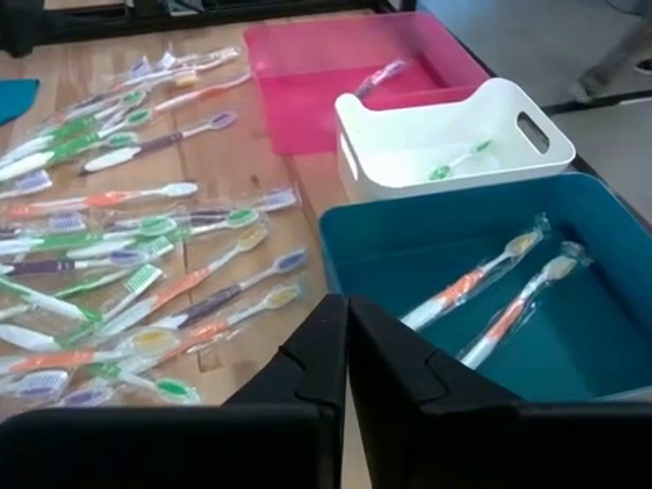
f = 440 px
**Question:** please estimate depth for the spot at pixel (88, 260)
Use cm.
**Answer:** 38.4 cm

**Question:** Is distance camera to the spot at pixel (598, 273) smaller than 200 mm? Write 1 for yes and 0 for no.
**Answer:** 0

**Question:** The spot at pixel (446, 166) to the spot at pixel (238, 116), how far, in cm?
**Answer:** 25.3 cm

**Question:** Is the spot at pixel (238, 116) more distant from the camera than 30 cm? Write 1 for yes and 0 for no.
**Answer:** 1

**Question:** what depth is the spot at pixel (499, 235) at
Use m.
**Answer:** 0.426 m

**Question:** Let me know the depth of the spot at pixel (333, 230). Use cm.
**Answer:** 36.6 cm

